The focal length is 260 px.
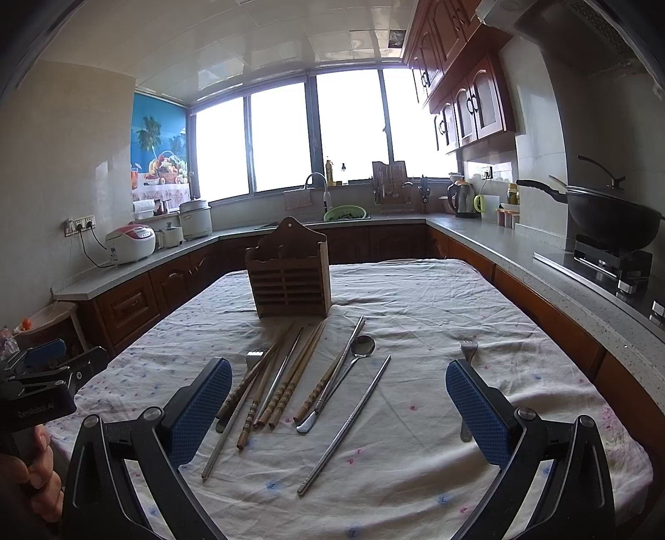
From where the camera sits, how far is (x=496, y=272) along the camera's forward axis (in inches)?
24.82

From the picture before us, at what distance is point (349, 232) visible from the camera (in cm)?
157.5

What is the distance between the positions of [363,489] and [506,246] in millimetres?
776

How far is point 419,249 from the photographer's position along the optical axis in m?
1.543

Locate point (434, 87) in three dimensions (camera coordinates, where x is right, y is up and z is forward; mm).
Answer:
(623, 1279, 1195)

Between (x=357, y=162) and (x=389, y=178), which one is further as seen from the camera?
(x=357, y=162)

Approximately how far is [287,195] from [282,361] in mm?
1970

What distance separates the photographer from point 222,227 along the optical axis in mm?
2268

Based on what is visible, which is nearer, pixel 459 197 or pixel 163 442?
pixel 163 442

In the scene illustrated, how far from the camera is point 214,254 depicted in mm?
1644

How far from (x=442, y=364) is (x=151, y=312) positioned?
1.308 m

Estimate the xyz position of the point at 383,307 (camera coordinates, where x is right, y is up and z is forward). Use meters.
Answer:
(0.089, -0.043, 0.491)

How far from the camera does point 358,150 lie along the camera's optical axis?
2.067m

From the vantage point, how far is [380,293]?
557 millimetres

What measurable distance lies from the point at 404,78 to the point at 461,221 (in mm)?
1642

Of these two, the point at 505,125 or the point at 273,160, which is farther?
the point at 273,160

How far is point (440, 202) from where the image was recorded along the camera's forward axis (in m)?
1.834

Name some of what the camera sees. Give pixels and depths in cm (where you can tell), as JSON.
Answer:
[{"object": "floral tablecloth", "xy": [415, 315], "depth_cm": 44.5}, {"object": "wok", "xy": [611, 215]}, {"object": "spoon", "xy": [362, 346], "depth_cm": 35.8}, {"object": "chopsticks", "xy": [250, 377], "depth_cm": 31.3}, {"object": "wooden slatted utensil holder", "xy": [288, 276], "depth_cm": 46.0}]
